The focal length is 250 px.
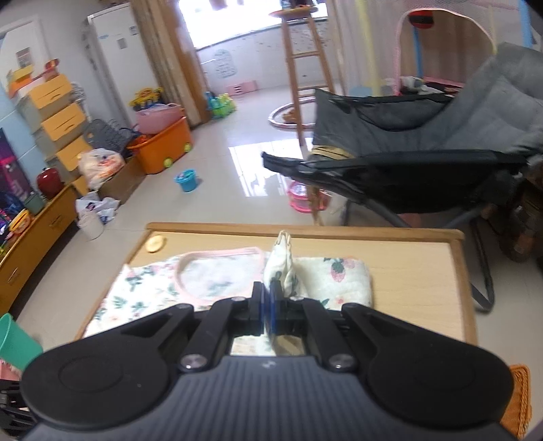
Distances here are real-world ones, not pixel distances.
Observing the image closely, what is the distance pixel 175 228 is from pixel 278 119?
1966 millimetres

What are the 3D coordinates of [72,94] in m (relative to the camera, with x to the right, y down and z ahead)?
(-1.604, -1.090, 1.391)

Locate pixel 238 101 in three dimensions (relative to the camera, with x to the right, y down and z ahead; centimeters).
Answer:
(-38.7, -170.1, 312.5)

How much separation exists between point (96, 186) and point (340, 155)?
1696mm

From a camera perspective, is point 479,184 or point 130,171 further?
point 130,171

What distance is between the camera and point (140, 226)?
135.7cm

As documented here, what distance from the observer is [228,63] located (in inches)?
131.86

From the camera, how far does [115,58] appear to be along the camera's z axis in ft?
5.568

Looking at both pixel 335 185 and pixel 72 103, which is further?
pixel 72 103

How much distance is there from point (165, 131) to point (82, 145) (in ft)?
2.426

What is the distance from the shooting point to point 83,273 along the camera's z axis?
115.9 cm

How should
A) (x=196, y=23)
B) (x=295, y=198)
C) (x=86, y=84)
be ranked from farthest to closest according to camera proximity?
(x=196, y=23) > (x=86, y=84) > (x=295, y=198)

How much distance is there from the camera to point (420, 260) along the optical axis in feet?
0.812

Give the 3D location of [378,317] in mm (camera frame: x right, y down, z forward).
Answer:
(37, 30, 75)

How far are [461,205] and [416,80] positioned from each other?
51.66 inches

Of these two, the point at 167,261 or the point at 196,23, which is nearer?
the point at 167,261

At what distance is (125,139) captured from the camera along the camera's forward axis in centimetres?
181.0

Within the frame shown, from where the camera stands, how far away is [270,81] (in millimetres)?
3425

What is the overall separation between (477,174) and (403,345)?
44.2 cm

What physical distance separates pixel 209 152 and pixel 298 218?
46.98 inches

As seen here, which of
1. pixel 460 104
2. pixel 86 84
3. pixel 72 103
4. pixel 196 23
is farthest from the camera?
pixel 196 23

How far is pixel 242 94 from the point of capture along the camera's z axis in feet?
11.645

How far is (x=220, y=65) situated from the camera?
132.76 inches
